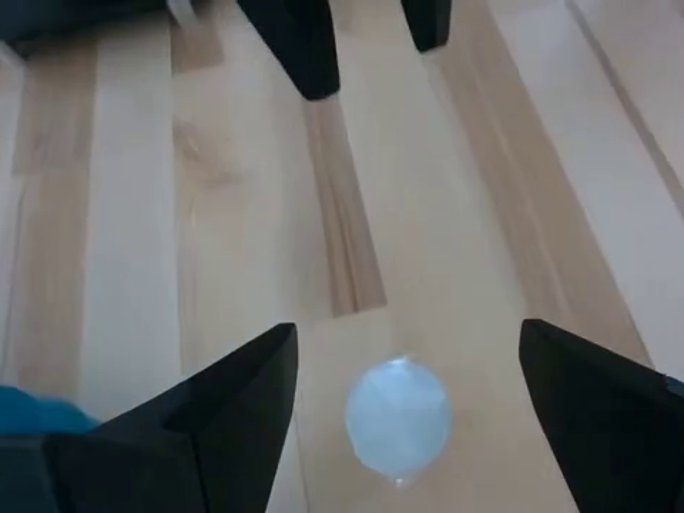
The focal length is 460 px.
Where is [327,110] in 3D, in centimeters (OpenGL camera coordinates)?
(-0.7, 7.4, -23.5)

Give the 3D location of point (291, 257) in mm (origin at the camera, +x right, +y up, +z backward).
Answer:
(-22, 0, -203)

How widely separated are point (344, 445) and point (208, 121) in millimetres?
172

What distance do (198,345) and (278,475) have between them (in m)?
0.06

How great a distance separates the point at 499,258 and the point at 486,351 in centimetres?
4.0

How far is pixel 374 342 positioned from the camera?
182 mm

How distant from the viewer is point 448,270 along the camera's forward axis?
0.622 feet

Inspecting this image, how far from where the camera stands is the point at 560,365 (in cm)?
8.4

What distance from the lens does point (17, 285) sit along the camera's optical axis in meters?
0.22

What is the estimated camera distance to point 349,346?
0.599 feet

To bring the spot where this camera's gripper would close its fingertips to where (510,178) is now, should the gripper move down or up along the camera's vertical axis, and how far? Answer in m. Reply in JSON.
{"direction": "up", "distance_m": 0.055}

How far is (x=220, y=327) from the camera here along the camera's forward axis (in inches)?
7.64

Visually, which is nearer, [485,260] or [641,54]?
[485,260]

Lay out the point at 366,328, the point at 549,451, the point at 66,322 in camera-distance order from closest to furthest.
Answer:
the point at 549,451
the point at 366,328
the point at 66,322

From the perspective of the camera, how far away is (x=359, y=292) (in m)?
0.19

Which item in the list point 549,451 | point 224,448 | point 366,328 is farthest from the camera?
point 366,328

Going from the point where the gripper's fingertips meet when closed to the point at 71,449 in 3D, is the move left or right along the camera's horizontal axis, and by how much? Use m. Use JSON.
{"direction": "left", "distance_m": 0.038}

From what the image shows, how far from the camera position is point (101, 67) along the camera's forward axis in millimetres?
271

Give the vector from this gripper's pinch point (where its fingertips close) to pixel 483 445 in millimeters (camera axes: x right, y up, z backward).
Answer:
(35, -47, -52)

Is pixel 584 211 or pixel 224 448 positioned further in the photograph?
pixel 584 211

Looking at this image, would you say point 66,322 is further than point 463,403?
Yes

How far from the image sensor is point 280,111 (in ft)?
0.78

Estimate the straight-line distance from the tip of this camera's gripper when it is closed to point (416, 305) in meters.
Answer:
0.08

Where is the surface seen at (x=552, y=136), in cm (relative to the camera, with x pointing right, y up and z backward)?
(9.8, 5.6, -21.0)

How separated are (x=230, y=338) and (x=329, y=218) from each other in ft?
0.22

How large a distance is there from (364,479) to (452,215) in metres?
0.11

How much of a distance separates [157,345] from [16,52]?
21.3cm
